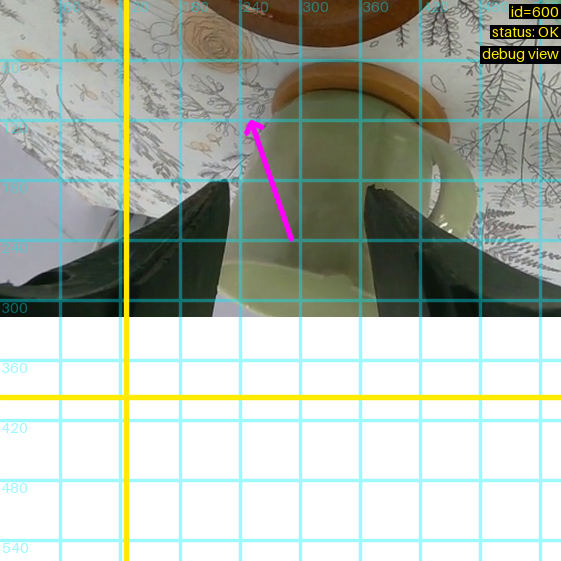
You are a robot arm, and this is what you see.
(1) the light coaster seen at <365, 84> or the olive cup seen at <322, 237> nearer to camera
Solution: the olive cup
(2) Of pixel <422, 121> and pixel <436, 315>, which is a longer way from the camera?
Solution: pixel <422, 121>
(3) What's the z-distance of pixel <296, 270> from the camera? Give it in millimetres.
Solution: 171 mm
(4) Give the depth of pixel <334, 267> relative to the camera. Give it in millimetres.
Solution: 167 mm
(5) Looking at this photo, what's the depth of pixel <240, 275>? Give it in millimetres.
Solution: 202 mm
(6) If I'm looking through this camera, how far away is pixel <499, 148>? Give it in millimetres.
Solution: 225 mm
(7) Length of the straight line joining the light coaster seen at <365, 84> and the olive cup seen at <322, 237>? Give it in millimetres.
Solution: 71 mm
